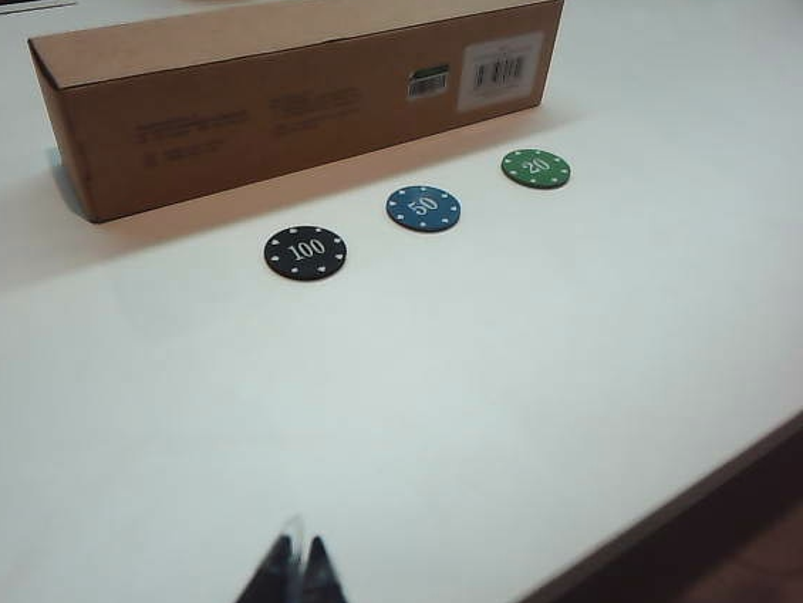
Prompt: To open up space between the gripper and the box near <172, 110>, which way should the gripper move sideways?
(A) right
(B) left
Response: A

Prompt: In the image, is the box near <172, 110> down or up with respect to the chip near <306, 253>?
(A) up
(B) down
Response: A

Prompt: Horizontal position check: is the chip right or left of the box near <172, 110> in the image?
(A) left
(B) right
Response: B

